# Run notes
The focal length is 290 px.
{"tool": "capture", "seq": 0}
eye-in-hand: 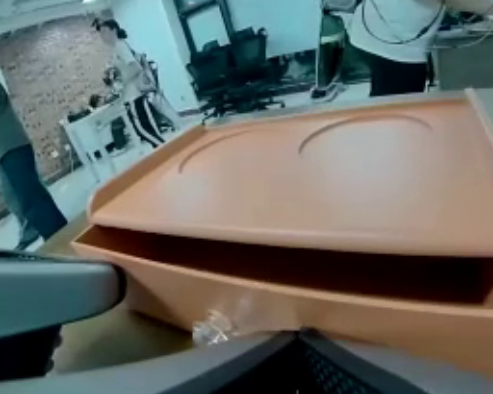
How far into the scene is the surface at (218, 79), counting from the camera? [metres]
Around 3.74 m
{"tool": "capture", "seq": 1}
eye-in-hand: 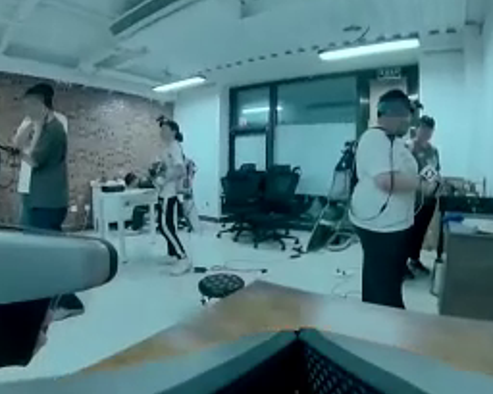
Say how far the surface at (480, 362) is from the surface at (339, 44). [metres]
Around 4.25 m
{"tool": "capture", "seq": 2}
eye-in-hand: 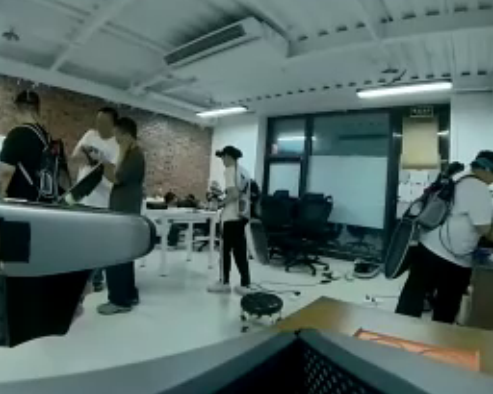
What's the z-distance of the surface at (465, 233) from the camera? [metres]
Around 1.44 m
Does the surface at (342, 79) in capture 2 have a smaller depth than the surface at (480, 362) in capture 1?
No
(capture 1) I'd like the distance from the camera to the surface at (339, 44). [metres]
Around 3.70 m
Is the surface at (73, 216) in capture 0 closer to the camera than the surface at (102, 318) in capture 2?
No
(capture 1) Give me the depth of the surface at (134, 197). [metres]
Around 3.39 m
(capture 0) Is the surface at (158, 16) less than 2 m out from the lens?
No
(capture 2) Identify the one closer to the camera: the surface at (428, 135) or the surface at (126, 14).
The surface at (126, 14)
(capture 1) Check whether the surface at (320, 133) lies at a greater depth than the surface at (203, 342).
Yes
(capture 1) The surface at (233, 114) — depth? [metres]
Around 5.17 m
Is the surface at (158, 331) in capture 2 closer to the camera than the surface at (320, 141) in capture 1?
Yes
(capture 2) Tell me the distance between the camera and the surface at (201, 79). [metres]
Around 4.08 m
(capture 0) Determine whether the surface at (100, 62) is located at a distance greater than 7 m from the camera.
No
